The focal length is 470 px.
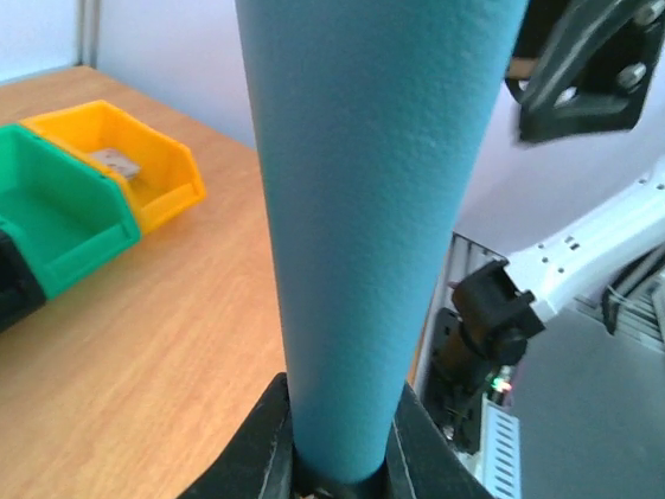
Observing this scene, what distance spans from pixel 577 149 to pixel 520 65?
1.797 feet

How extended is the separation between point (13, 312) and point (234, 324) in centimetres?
19.9

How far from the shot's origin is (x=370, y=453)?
6.4 cm

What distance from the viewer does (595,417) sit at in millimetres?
583

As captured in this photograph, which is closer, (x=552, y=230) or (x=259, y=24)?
(x=259, y=24)

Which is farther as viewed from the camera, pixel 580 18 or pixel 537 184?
pixel 537 184

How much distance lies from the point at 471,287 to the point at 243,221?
319 mm

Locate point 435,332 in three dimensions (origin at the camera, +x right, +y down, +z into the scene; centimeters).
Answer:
(13.1, 10.5, 59.0)

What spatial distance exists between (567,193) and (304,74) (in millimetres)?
769

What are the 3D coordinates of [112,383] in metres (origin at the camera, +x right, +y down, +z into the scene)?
(-0.192, 0.117, 0.407)

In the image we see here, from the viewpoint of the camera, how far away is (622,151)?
25.72 inches

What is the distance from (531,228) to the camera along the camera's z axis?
30.00 inches

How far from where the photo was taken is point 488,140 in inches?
27.71

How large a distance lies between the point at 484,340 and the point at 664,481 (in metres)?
0.310

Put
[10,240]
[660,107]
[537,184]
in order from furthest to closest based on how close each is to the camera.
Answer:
1. [537,184]
2. [660,107]
3. [10,240]

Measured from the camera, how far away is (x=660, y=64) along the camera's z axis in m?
0.584

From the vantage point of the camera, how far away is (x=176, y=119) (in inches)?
30.58

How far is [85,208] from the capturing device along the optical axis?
19.87 inches

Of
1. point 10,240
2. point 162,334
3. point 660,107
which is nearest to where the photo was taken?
point 10,240

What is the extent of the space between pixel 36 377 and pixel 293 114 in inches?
17.30

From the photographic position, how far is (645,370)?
0.696m

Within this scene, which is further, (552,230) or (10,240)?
(552,230)

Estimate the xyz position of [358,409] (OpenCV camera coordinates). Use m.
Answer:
(0.003, 0.021, 0.062)
